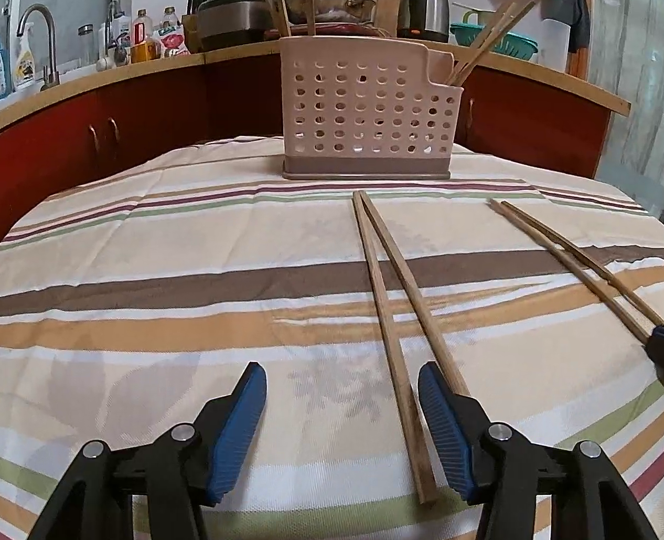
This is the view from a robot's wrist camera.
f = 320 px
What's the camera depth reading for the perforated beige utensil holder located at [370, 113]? Approx. 11.2 inches
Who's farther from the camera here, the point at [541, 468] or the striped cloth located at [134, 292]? The striped cloth located at [134, 292]
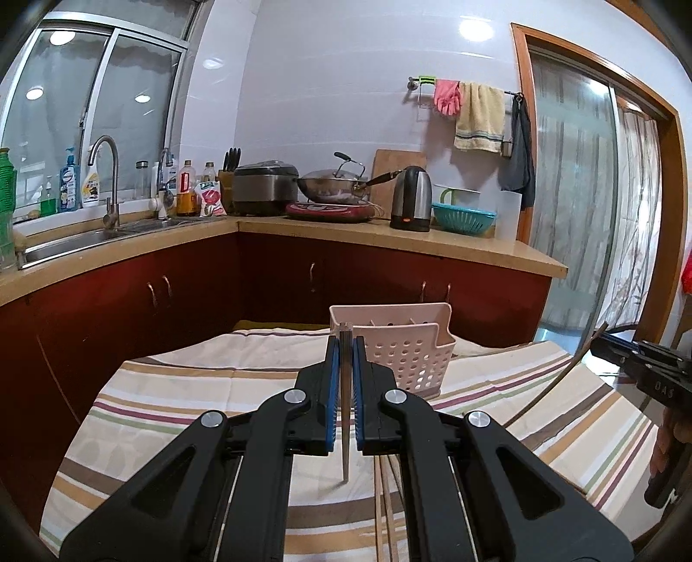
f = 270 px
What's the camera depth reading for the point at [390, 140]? Approx. 47.3 inches
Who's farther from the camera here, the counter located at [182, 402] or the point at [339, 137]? The point at [339, 137]
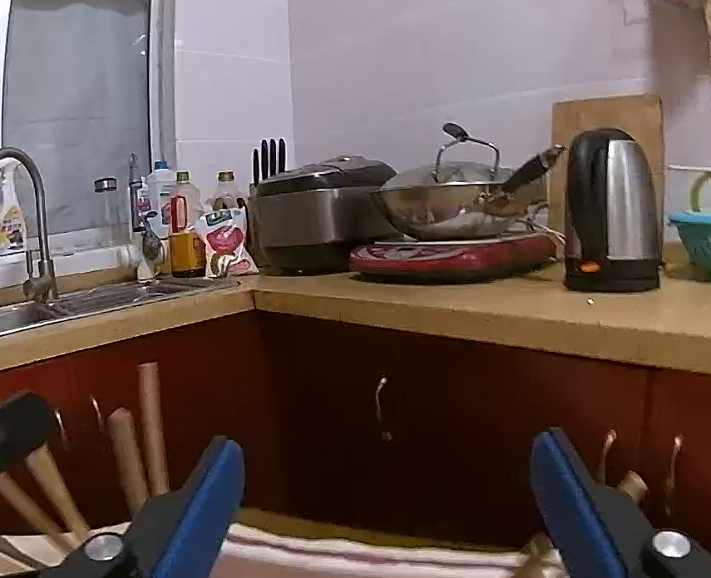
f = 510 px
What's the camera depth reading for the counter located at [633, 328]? Approx. 18.5 inches
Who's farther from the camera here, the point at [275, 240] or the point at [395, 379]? The point at [275, 240]
